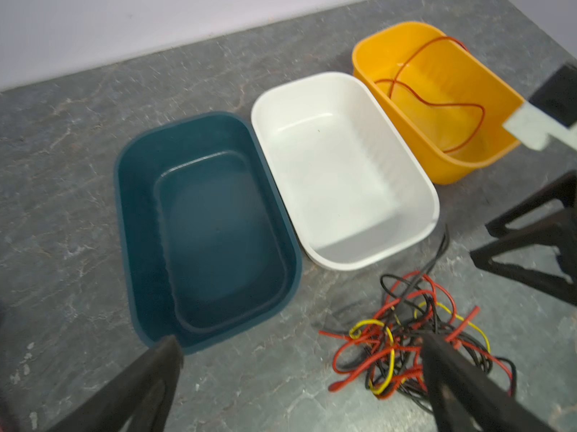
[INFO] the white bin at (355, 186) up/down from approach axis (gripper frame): Down by 3.7 cm
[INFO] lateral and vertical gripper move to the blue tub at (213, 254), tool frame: Left by 10.1 cm, down by 9.3 cm
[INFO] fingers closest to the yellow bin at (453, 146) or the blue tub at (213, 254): The blue tub
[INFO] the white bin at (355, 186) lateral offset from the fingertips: Right by 8.8 cm
